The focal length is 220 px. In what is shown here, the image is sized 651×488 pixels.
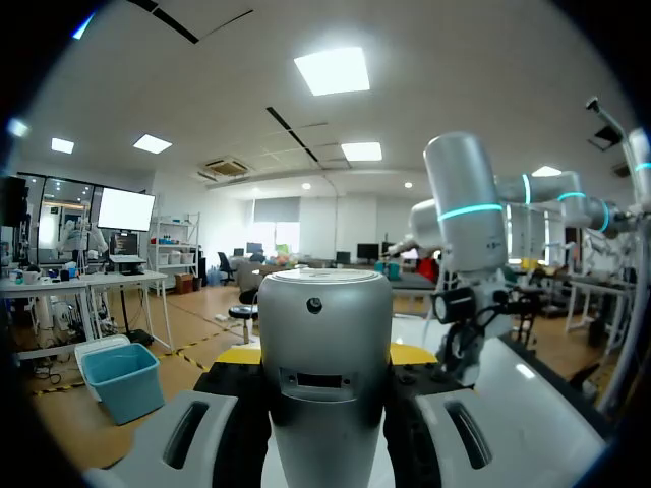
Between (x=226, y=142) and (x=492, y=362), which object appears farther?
(x=226, y=142)

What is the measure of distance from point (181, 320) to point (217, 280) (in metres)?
2.74

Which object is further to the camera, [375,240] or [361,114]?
[375,240]

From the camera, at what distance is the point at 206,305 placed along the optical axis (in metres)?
3.06

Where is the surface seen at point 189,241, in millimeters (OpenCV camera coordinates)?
(-3320, -239, 4299)

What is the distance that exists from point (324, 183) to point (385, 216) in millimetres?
1578

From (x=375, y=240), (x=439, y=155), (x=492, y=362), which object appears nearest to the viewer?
(x=439, y=155)

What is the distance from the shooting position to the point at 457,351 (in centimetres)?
21.4

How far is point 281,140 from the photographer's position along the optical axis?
2.90 metres

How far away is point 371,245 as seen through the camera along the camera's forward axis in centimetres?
481.6

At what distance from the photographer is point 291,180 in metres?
4.51

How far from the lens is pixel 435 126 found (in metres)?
2.20

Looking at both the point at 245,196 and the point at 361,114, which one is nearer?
the point at 361,114

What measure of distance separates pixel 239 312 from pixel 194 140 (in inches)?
107.34

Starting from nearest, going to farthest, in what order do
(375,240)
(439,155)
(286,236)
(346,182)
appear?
(439,155) < (346,182) < (375,240) < (286,236)

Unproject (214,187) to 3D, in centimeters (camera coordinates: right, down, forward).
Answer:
(-289.4, -159.2, 463.1)

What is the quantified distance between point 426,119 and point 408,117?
23.7cm

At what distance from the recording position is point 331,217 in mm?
5147

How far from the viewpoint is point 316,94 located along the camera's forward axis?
1774 mm

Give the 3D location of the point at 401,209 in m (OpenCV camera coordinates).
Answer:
(1.655, -0.978, 4.810)

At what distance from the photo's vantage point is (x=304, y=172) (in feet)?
13.77

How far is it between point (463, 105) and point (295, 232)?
4.53 meters

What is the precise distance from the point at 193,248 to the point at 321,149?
358.6 centimetres
